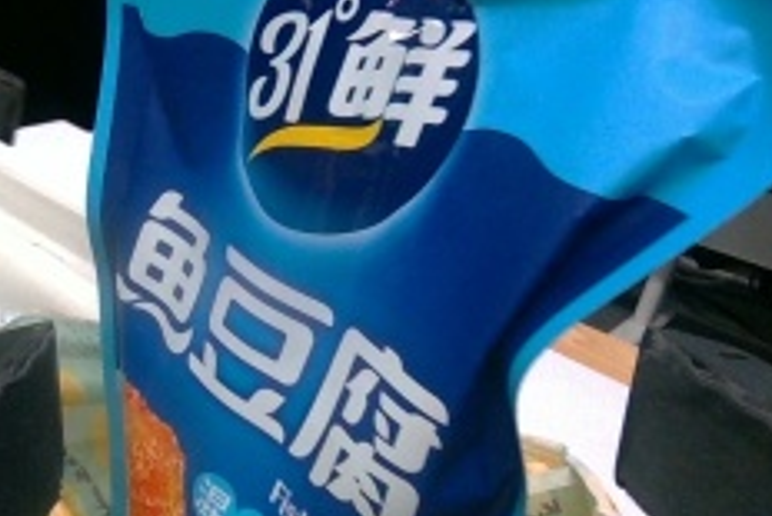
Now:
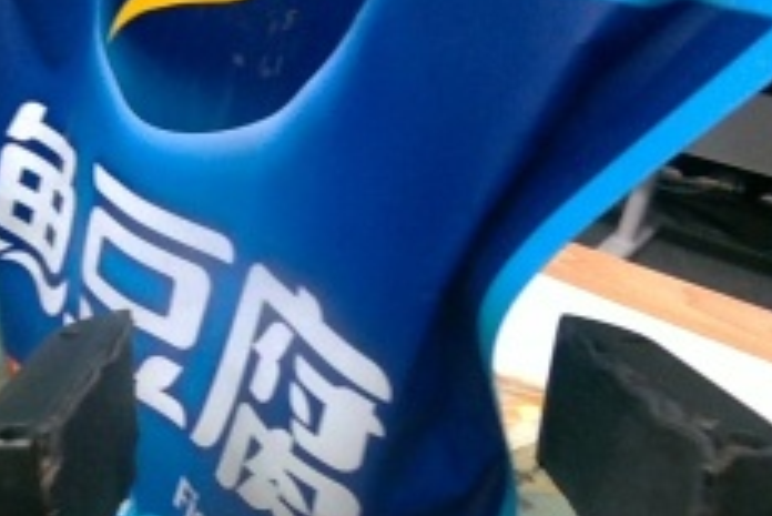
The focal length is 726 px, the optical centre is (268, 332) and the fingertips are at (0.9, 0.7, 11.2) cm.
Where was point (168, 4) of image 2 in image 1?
[300, 145]
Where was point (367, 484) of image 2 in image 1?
[426, 482]
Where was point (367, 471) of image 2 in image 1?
[427, 473]
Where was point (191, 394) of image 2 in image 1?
[291, 418]
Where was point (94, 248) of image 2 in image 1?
[223, 306]
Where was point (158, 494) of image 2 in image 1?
[257, 492]
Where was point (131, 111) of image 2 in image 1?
[264, 212]
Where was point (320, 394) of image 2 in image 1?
[397, 418]
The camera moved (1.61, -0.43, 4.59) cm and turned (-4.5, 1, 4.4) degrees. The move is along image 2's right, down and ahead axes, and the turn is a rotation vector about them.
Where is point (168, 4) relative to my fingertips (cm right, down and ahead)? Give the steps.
Same point in image 1: (300, 145)
Lens distortion: small
Without the rotation = (300, 145) rotated by (4.5, -1, -4.4) degrees = (271, 81)
Shift in x = 271 - 168 = 103 px
Pixels from centre = 271 - 268 = 3 px
Depth = (focal length · move right - pixels from centre · move ahead) / shift = (726 · 1.61 - 3 · 4.59) / 103 = (1168.86 - 13.77) / 103 = 1155.09 / 103 = 11.2 cm
Right of the camera = (x - centre x) · depth / focal length = (168 - 268) · 11.2 / 726 = -1.5 cm
Down from the camera = (y - centre y) · depth / focal length = (4 - 332) · 11.2 / 726 = -5.1 cm
Offset = (right, down, depth) - fingertips = (-1.5, -5.1, 11.2) - (0.9, 0.7, 11.2) = (-2.4, -5.8, 0.0) cm
Would closing now pinch that exact spot? no
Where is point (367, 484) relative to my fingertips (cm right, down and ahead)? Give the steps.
Same point in image 1: (426, 482)
Lens distortion: small
Without the rotation = (426, 482) rotated by (4.5, -1, -4.4) degrees = (420, 411)
Shift in y = 411 - 484 = -73 px
Pixels from centre = 411 - 332 = 79 px
Depth = (focal length · move down - pixels from centre · move ahead) / shift = (726 · (-0.43) - 79 · 4.59) / (-73) = (-312.18 - 362.61) / (-73) = -674.79 / (-73) = 9.2 cm
Right of the camera = (x - centre x) · depth / focal length = (367 - 268) · 9.2 / 726 = 1.3 cm
Down from the camera = (y - centre y) · depth / focal length = (484 - 332) · 9.2 / 726 = 1.9 cm
Offset = (right, down, depth) - fingertips = (1.3, 1.9, 9.2) - (0.9, 0.7, 11.2) = (0.4, 1.2, -2.0) cm
Would closing now pinch that exact spot? yes
